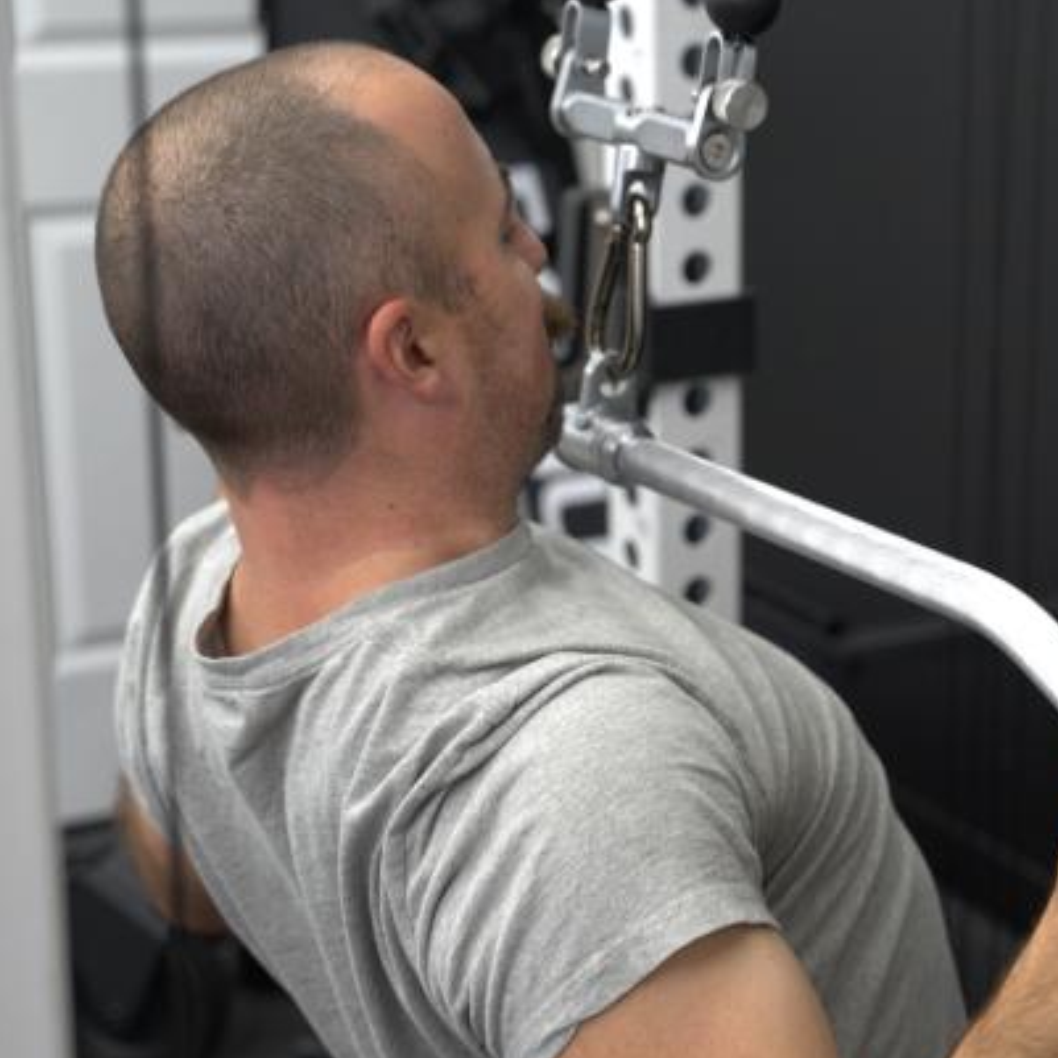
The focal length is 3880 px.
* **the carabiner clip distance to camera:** 2.07 m
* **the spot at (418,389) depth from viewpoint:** 1.88 m
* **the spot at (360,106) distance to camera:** 1.87 m
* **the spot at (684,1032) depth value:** 1.75 m
